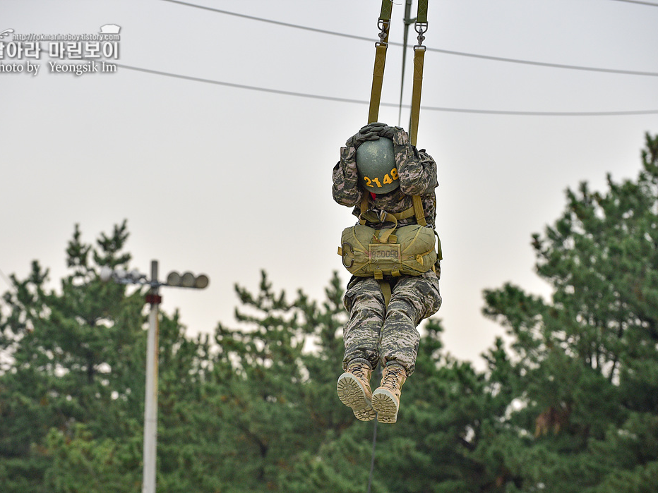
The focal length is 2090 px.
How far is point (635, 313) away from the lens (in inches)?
1964

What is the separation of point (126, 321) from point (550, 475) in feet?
82.3

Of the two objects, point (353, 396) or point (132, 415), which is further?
point (132, 415)

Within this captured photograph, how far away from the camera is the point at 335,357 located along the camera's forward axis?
57.1m

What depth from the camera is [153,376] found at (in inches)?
1327

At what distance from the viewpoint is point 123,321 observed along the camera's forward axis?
6925 cm

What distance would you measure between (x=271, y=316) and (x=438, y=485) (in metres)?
14.1

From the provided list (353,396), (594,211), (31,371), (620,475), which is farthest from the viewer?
(31,371)

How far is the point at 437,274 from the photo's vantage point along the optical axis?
14.7m

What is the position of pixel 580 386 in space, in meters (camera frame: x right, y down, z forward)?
(5.82, 3.25, 48.25)

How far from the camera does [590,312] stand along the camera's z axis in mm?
52754

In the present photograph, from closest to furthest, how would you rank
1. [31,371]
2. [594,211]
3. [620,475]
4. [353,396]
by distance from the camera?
[353,396] < [620,475] < [594,211] < [31,371]

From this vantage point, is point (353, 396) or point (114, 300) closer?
point (353, 396)

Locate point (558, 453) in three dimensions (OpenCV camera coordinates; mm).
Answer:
(5619, 5075, 51066)

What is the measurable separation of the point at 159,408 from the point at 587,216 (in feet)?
45.6

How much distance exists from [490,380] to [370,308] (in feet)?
129

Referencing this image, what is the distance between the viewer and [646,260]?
162 feet

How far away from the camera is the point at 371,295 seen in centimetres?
1440

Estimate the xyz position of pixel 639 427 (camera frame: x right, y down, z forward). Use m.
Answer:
(6.65, 3.89, 44.75)

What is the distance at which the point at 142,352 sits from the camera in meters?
64.1

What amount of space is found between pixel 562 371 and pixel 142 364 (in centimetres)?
1859

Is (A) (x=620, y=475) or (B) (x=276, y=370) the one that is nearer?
(A) (x=620, y=475)

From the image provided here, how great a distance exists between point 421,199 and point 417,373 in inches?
1571
